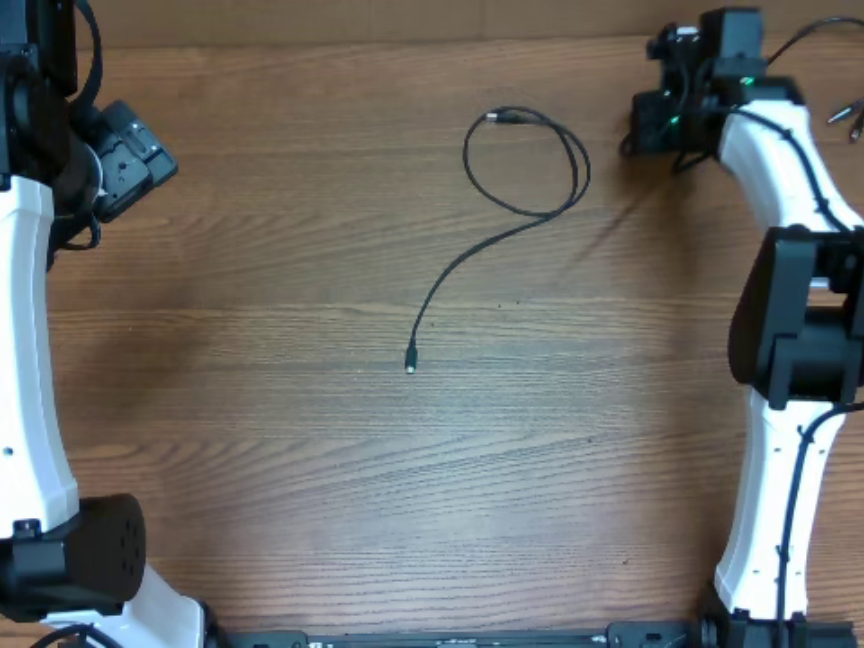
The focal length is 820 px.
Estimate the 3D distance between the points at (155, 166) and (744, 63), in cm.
55.2
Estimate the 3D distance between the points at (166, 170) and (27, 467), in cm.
27.3
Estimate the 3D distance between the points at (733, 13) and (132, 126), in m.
0.558
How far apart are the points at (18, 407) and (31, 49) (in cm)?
20.0
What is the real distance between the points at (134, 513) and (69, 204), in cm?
20.2
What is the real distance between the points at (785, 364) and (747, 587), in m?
0.194
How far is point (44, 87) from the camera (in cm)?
42.5
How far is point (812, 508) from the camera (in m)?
0.645
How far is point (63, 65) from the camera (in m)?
0.487
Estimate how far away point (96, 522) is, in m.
0.437
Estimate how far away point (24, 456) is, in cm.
40.2
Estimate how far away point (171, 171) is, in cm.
60.5
